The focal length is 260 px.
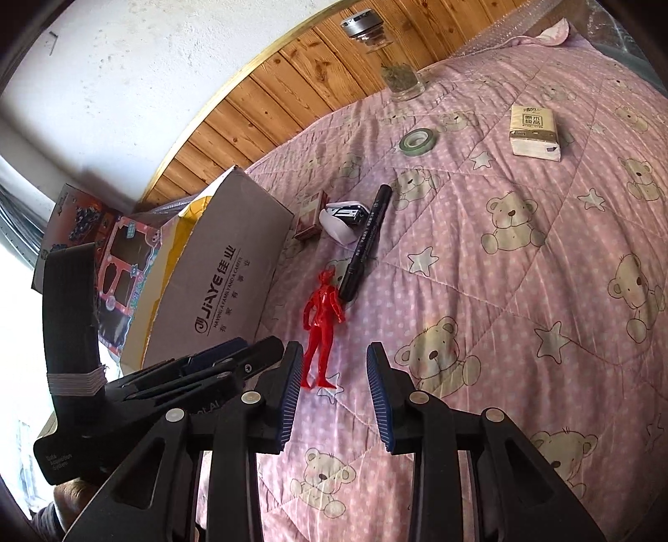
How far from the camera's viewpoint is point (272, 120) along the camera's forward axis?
1.775 feet

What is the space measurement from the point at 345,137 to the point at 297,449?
0.460m

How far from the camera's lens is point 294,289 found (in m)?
0.295

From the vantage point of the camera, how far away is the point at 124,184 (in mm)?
676

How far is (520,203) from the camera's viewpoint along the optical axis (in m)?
0.169

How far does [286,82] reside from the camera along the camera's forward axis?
1.476 ft

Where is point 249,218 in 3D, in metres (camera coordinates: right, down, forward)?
(-0.106, -0.081, 0.306)

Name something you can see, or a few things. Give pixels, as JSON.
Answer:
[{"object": "colourful toy package", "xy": [105, 259]}]

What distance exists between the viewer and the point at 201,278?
250mm

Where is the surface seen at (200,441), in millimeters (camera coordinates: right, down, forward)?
(-42, 50, 62)

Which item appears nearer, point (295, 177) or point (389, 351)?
point (389, 351)

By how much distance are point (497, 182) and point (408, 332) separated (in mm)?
163

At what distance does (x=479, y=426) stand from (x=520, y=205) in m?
0.188

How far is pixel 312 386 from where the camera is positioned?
0.218 meters

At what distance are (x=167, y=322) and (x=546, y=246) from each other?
13.39 inches

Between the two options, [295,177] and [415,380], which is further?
[295,177]

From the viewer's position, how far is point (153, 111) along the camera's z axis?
465 mm

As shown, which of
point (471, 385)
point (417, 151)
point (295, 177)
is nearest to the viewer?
point (471, 385)
